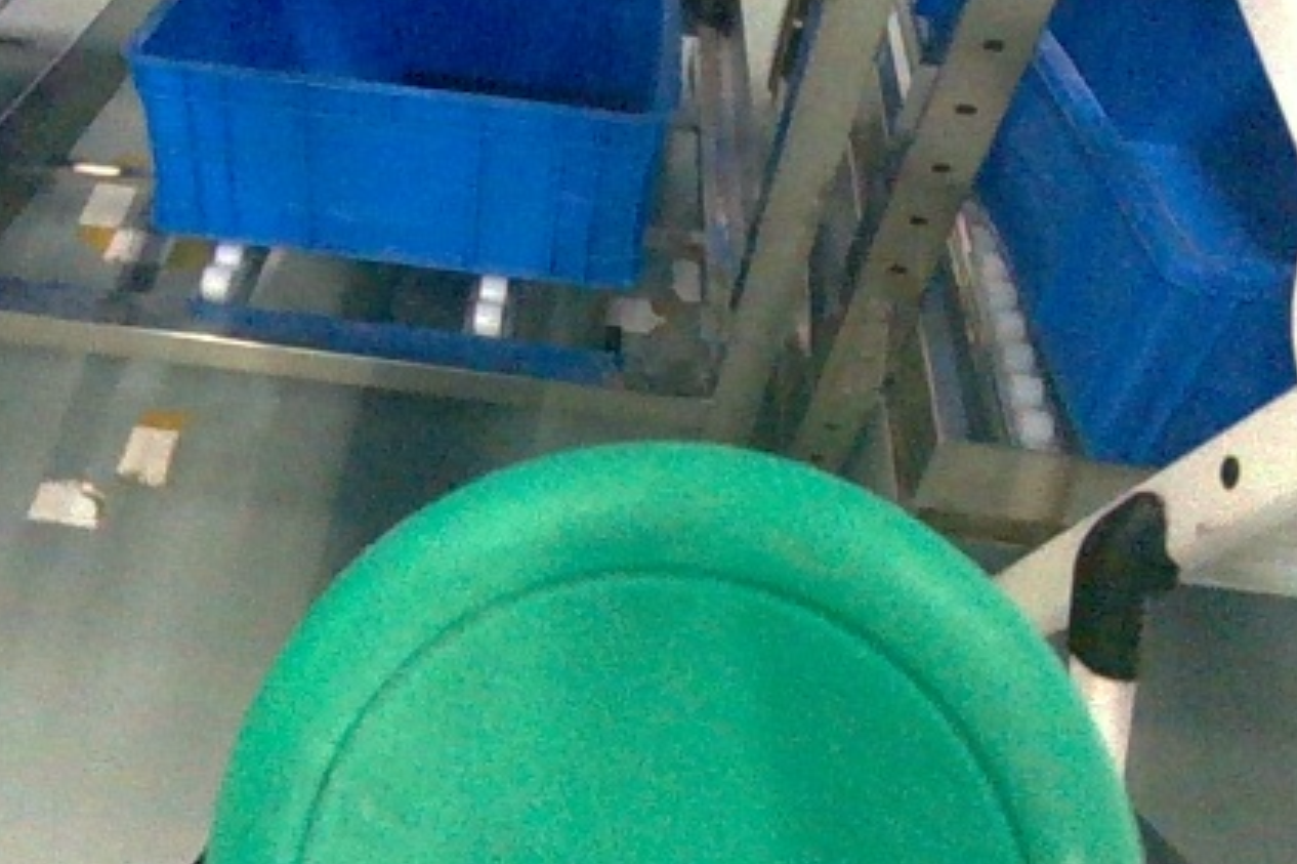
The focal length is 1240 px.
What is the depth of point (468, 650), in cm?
6.5
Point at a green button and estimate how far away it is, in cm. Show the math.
Pixel: (680, 788)
Edge pixels: (235, 751), (1104, 751)
Apparent size = 1104 − 235 = 869 px
True size ≈ 4.6 cm
Distance = focal length × true size ÷ apparent size = 1240 × 4.6 ÷ 869 = 6.6 cm
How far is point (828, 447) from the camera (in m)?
1.056
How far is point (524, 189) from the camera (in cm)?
99.6
